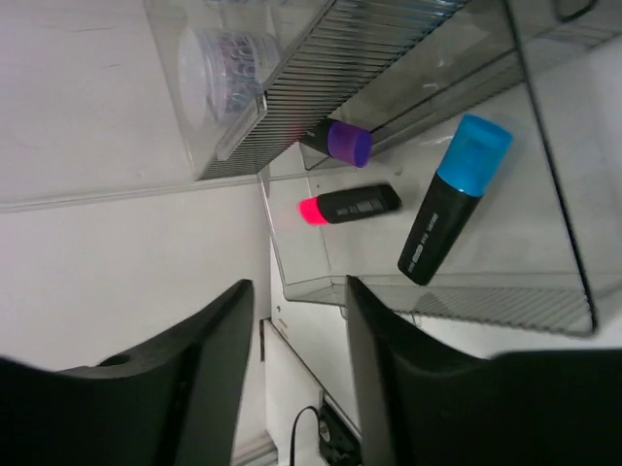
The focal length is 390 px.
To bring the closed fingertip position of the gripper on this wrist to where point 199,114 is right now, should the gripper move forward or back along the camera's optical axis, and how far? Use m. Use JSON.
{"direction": "forward", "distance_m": 0.092}

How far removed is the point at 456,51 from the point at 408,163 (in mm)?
92

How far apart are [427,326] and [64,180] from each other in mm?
452

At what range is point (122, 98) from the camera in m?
0.473

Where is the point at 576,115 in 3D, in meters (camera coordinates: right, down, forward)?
(0.138, -0.063, 0.199)

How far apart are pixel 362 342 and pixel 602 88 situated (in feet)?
0.625

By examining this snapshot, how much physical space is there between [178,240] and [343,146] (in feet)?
1.251

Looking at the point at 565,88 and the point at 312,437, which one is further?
the point at 312,437

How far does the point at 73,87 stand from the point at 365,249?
0.387m

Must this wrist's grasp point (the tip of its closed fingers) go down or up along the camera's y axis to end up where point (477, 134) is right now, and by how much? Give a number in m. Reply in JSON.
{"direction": "up", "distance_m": 0.067}

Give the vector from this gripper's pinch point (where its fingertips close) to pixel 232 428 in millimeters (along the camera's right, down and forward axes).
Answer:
(-16, 33, -47)

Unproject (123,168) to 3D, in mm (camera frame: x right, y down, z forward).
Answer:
(-247, -88, 498)

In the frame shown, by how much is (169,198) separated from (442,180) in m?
0.439

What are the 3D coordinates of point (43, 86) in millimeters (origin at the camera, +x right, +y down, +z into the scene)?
(-305, -169, 430)

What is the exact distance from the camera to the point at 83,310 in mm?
527

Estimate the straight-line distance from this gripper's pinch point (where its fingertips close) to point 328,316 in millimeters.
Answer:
343

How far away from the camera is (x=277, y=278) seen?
609 millimetres

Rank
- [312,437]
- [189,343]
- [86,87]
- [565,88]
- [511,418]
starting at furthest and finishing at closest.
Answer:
[312,437] → [86,87] → [565,88] → [189,343] → [511,418]

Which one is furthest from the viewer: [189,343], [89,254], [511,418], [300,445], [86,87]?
[300,445]

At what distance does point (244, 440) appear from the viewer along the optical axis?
0.758 meters

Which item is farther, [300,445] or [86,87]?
[300,445]

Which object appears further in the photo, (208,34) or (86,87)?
(86,87)

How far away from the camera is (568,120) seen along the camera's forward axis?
0.204 meters

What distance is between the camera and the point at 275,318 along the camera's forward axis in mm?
644

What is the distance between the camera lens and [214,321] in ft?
0.318

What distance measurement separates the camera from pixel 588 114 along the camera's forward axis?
7.64 inches

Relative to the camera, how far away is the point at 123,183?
504mm
